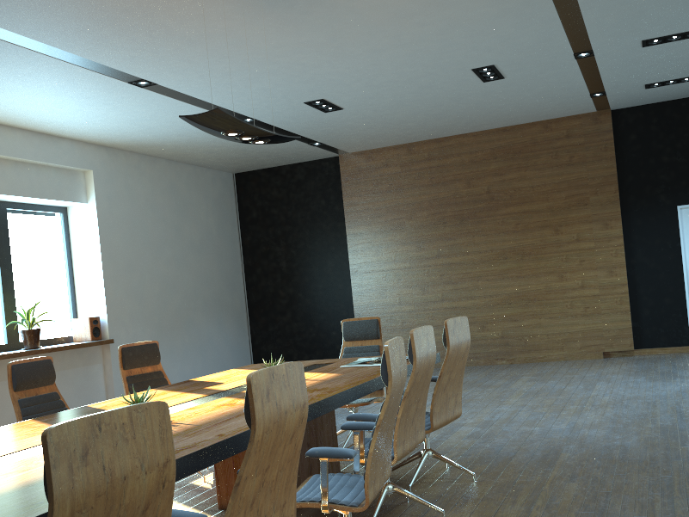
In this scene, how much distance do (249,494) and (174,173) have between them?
1012 centimetres

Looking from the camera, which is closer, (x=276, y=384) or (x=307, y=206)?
(x=276, y=384)

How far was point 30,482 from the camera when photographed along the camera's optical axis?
2726 mm

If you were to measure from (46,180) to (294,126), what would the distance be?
3288mm

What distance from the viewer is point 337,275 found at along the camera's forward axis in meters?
13.1

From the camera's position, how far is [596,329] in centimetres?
1138

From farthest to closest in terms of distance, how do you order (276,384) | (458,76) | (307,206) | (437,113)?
1. (307,206)
2. (437,113)
3. (458,76)
4. (276,384)

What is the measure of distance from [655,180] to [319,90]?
5.45 metres

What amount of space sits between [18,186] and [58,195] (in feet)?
2.17

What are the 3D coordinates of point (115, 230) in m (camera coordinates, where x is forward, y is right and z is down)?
(10.77, -3.19, -0.38)

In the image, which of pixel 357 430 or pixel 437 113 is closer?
pixel 357 430

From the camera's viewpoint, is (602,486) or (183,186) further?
(183,186)

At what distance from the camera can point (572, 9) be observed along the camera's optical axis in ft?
22.7

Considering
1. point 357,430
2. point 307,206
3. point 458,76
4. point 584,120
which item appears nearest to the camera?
point 357,430

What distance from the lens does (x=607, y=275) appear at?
1133 cm

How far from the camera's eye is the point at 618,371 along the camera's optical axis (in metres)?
9.80

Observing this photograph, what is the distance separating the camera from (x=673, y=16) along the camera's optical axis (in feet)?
24.2

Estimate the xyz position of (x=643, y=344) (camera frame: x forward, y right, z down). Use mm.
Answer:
(11218, 4481, 1285)

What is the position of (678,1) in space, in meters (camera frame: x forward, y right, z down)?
(6.96, 3.04, -2.34)

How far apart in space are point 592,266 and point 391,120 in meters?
3.77

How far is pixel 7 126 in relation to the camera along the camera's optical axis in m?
9.21

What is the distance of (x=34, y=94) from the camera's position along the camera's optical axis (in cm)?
804

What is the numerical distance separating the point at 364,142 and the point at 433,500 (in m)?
8.15
